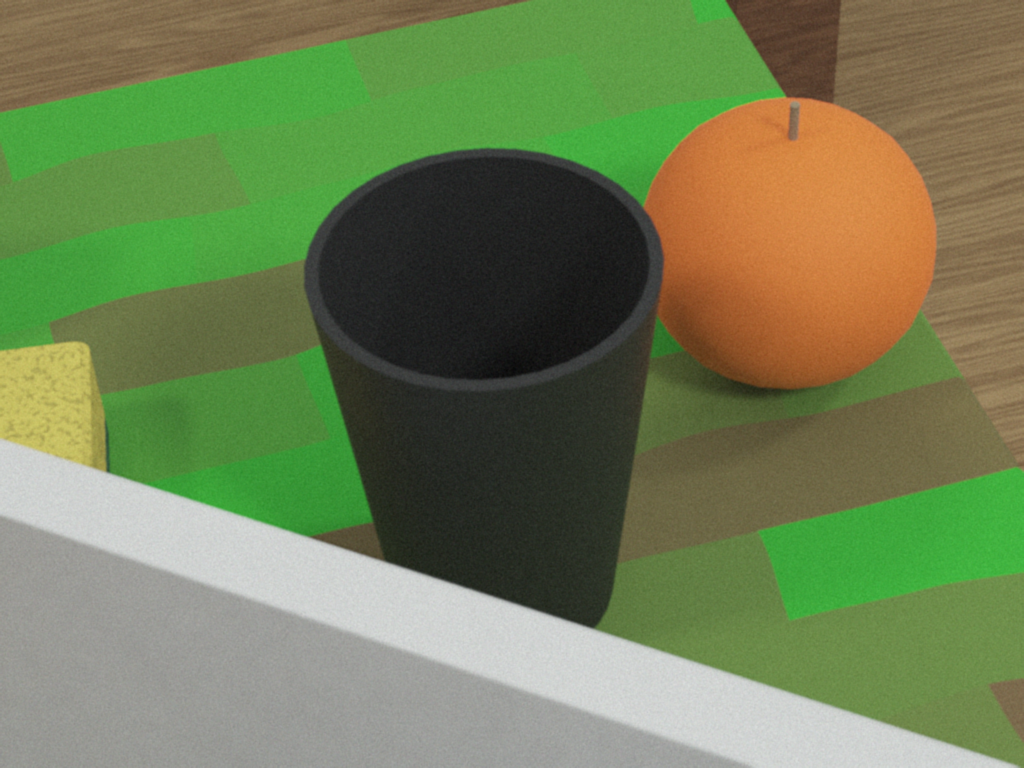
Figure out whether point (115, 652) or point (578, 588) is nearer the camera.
point (115, 652)

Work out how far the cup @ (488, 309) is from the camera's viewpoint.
approx. 52.3 centimeters

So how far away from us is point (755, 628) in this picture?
approx. 53.3 centimeters

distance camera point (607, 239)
approx. 49.5 centimeters

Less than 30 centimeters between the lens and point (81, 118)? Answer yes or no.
no

